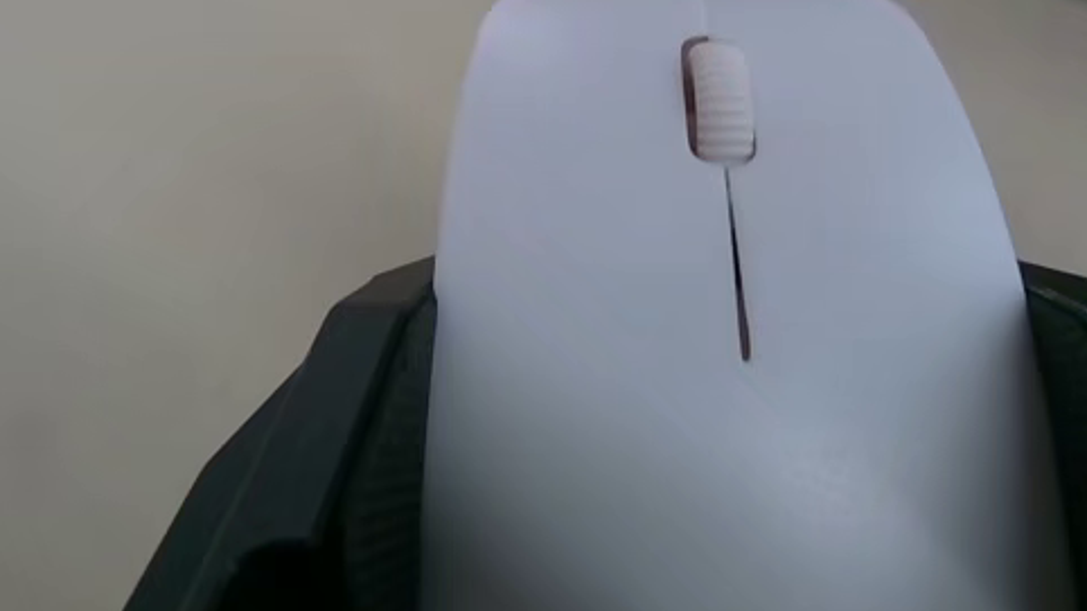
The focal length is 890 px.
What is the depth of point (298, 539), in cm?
5.6
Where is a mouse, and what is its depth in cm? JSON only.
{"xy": [743, 479], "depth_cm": 6.8}
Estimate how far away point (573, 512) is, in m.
0.07
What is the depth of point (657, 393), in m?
0.07
